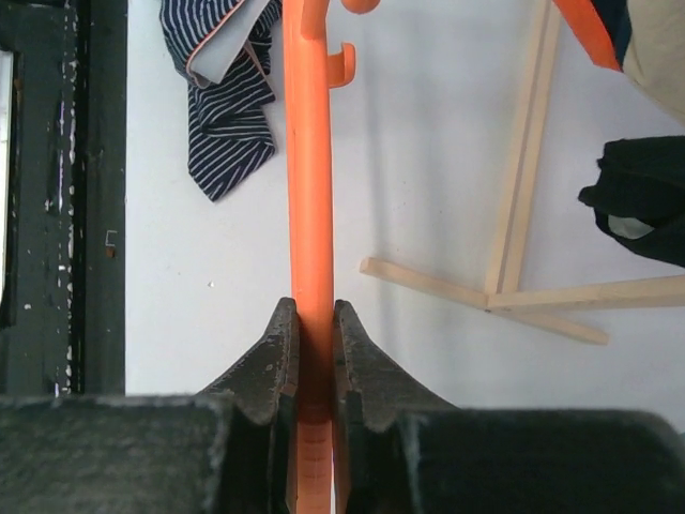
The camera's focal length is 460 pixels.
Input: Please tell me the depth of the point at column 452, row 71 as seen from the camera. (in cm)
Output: about 49.3 centimetres
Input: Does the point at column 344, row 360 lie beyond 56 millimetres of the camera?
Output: yep
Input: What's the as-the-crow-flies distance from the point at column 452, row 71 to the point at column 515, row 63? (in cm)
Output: about 8.2 centimetres
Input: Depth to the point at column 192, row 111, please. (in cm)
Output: about 40.3 centimetres
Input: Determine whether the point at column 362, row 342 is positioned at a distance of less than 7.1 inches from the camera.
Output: yep
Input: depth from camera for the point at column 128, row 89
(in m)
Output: about 0.394 metres
